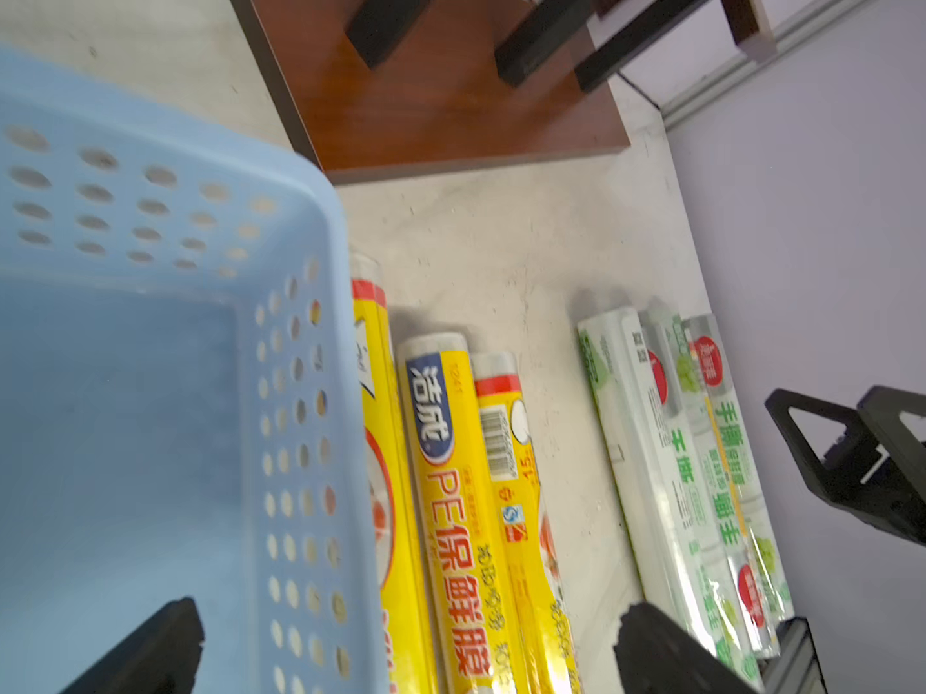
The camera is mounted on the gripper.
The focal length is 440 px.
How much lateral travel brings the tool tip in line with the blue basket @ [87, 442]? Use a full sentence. Lining my fingers up with the blue basket takes a sideways move of 0.119 metres to the left.
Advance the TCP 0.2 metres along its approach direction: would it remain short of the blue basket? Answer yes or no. No.
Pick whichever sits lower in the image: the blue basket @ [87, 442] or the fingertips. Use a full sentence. The fingertips are lower in the image.
